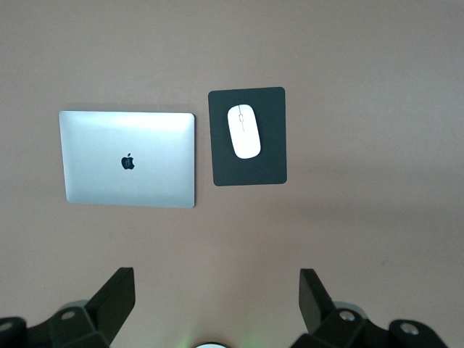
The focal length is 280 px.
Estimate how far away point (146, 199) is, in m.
0.65
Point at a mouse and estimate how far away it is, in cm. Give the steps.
Pixel: (241, 115)
Edge pixels: (238, 105), (249, 157)
Apparent size = √((249 − 238)² + (157 − 105)²) = 53 px
Physical size ≈ 11.1 cm
Depth = focal length × physical size / apparent size = 280 × 11.1 / 53 = 58.6 cm
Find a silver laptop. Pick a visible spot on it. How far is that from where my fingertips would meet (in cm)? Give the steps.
Where the fingertips would meet: pixel (216, 283), depth ≈ 16.4 cm
Silver laptop: pixel (126, 159), depth ≈ 63.0 cm
Ahead = object depth − fingertip depth = 63.0 − 16.4 = 46.6 cm
Right of the fingertips ≈ -23.2 cm
Down from the fingertips ≈ -10.3 cm
Straight-line distance = √(ahead² + right² + down²) = √(46.6² + (-23.2)² + (-10.3)²) = 53.1 cm
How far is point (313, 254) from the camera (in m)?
0.66
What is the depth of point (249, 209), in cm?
64.5
